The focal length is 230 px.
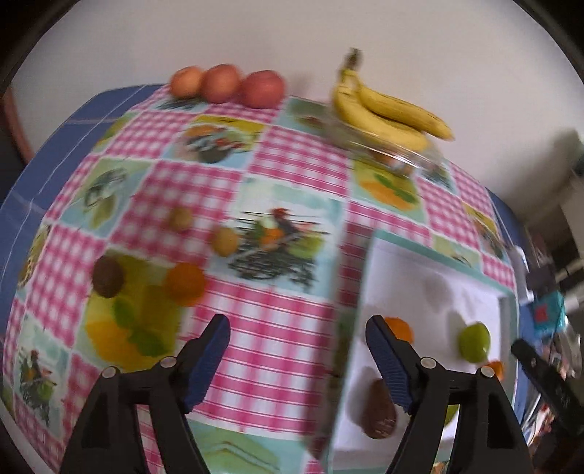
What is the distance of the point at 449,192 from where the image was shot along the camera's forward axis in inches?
13.10

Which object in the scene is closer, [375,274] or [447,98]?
[375,274]

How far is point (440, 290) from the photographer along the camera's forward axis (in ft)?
0.749

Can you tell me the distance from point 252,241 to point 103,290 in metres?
0.151

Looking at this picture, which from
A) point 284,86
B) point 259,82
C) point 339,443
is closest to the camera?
point 339,443

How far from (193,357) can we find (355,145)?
1.012ft

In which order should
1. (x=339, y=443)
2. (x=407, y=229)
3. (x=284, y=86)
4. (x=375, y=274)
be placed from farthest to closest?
(x=284, y=86)
(x=407, y=229)
(x=375, y=274)
(x=339, y=443)

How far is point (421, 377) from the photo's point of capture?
6.2 cm

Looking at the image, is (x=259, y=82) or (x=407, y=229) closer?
(x=407, y=229)

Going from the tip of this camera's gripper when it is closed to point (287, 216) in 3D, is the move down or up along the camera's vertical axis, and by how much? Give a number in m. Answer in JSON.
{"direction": "up", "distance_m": 0.076}

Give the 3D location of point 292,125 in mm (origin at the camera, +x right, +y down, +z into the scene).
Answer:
(-4, -206, 310)

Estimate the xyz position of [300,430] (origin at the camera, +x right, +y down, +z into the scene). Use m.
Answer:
(0.004, 0.147, 0.147)

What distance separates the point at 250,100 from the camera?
29.5 cm

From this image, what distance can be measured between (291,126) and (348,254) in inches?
8.85

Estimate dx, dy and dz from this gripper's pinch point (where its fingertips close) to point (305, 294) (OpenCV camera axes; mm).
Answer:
(9, 0, 70)

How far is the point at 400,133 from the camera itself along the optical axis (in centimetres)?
25.1

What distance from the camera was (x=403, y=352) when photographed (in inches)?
2.92

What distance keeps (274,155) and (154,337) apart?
0.244 m

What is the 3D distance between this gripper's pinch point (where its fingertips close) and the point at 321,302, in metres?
0.074

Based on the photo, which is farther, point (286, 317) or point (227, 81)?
point (227, 81)

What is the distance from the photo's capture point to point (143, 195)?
20.8 cm

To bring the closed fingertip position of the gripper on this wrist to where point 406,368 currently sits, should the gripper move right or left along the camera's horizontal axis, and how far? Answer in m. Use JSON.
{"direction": "right", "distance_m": 0.040}

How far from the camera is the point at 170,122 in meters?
0.264

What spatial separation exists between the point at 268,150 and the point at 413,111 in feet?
0.739

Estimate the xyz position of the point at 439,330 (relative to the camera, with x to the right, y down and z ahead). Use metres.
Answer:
(0.163, 0.084, 0.206)

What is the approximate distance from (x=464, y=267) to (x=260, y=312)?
24.7 cm

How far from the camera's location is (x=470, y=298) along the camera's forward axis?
0.234 m
